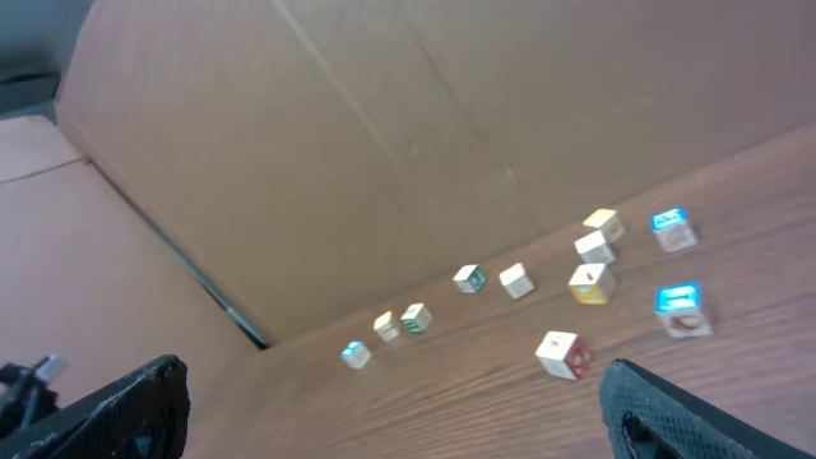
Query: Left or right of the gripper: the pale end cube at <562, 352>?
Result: Right.
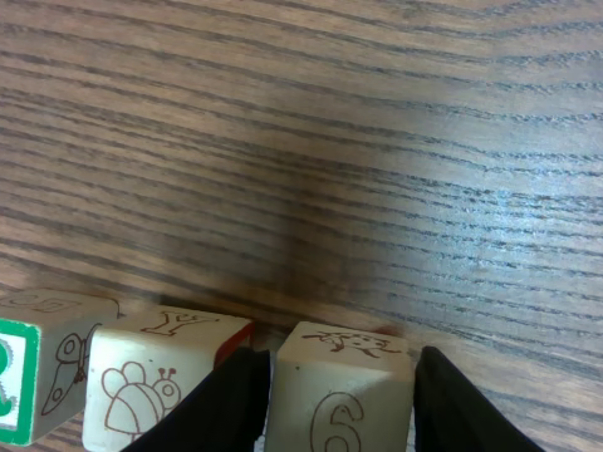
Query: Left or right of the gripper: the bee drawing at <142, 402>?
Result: Left.
